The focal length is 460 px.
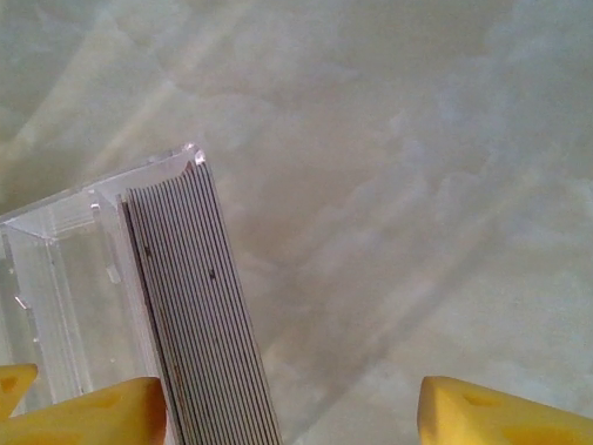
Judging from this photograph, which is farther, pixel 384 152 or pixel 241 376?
pixel 384 152

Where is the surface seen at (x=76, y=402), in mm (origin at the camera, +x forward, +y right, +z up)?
(78, -38, -31)

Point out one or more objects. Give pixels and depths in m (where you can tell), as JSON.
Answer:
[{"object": "clear plastic case", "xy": [32, 292]}, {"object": "credit cards", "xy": [209, 339], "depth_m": 0.094}]

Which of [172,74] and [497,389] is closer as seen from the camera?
[497,389]

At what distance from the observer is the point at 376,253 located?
6.59 inches

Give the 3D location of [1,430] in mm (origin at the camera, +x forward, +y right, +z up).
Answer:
(68, -45, -31)

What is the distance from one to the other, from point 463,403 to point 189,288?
56mm

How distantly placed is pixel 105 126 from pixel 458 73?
5.39 inches

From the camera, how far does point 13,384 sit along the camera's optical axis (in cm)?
13.5

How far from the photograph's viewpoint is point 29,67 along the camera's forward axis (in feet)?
0.622

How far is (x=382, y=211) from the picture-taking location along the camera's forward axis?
0.551ft

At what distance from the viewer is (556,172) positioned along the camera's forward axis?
0.161 meters

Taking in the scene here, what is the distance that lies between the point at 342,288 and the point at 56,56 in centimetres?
14.9

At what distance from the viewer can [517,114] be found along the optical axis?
0.164 metres

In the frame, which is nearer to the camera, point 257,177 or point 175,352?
point 175,352

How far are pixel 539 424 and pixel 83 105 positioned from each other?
186 mm

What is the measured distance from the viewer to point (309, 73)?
0.174 meters

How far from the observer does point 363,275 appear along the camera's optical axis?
16.8 cm
